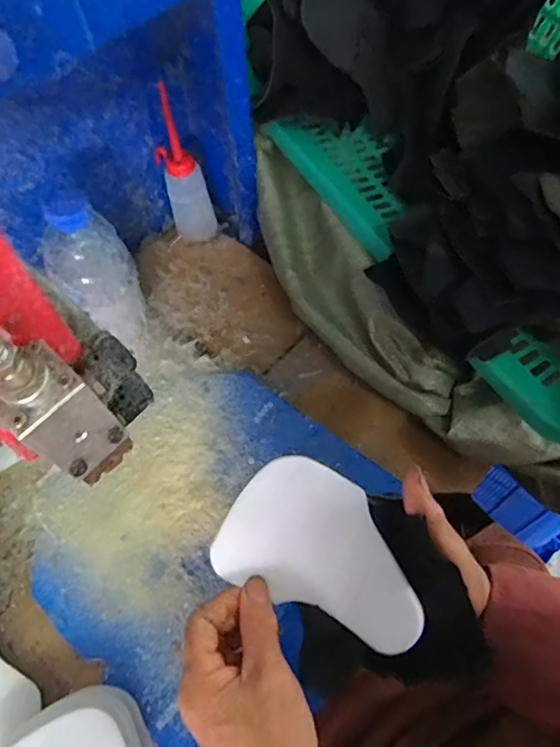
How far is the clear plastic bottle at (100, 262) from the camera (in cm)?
54.6
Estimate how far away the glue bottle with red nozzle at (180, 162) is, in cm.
61.3
